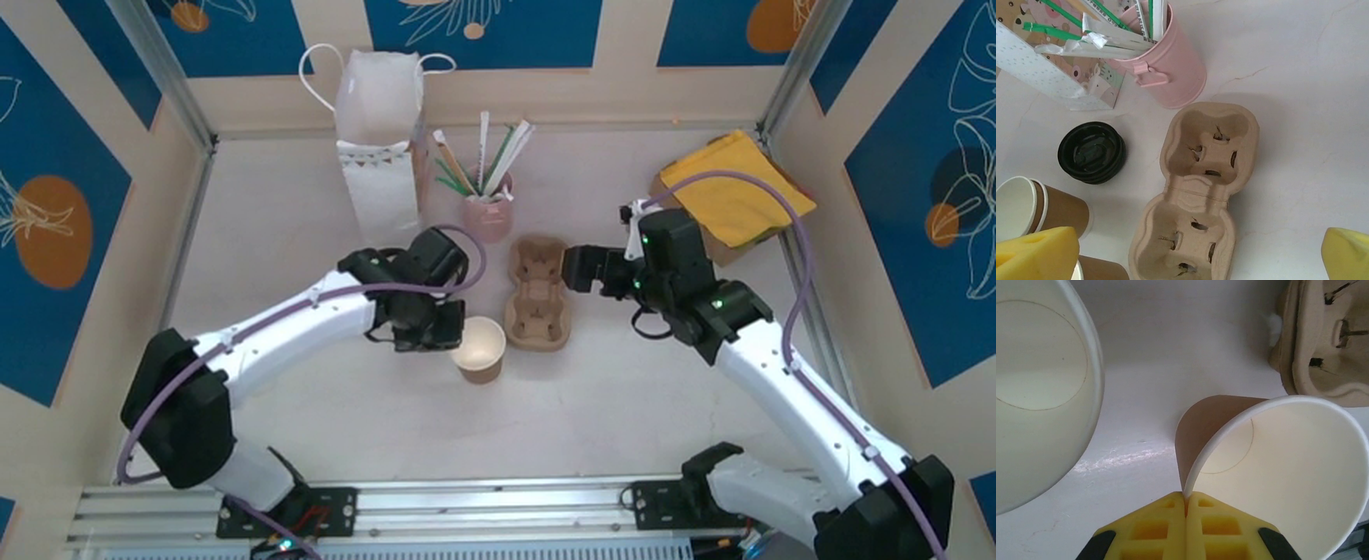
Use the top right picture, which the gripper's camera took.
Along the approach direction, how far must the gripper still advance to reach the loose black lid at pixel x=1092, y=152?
Only counting the approach direction, the loose black lid at pixel x=1092, y=152 is forward of the fingertip plane by 0.267 m.

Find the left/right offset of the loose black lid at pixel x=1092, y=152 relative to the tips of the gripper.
Measured left/right from the fingertips, the loose black lid at pixel x=1092, y=152 sits 0.164 m to the left.

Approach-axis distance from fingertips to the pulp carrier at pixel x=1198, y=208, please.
In the gripper's forward direction, the gap from the tips to the pulp carrier at pixel x=1198, y=208 measures 0.130 m.

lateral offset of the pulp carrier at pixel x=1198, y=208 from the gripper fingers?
The off-center distance of the pulp carrier at pixel x=1198, y=208 from the gripper centerline is 0.001 m to the left.

